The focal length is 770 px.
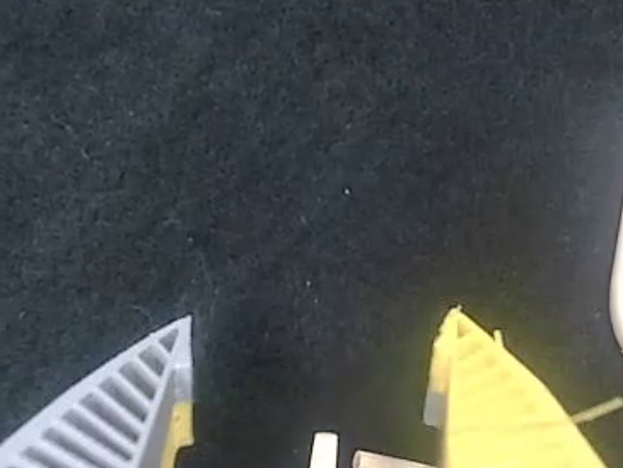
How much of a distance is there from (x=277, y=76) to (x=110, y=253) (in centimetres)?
5.0

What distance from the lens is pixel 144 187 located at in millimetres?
152

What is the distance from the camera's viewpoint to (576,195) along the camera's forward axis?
17.5 centimetres

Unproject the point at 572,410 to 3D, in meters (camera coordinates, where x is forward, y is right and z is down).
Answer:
(0.167, 0.055, 0.037)

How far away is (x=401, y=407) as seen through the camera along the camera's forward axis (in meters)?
0.159

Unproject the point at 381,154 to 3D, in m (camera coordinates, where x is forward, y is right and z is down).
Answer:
(0.165, 0.015, -0.017)

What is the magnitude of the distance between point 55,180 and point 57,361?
35 millimetres

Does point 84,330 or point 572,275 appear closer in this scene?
point 84,330

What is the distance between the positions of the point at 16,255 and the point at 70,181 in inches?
0.68

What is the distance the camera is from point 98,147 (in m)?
0.151

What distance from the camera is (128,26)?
15.6 centimetres

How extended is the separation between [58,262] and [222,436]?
0.150ft

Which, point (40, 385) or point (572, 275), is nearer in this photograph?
point (40, 385)

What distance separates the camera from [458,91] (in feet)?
0.562

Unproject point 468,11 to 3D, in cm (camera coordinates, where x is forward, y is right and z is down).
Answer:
(17.5, 3.5, -5.0)

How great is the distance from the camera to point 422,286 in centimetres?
16.3

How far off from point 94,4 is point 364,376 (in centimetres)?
9.3

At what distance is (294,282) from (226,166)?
27mm

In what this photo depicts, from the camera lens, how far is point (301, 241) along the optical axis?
158mm

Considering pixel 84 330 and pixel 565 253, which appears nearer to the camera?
pixel 84 330

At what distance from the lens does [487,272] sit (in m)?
0.167
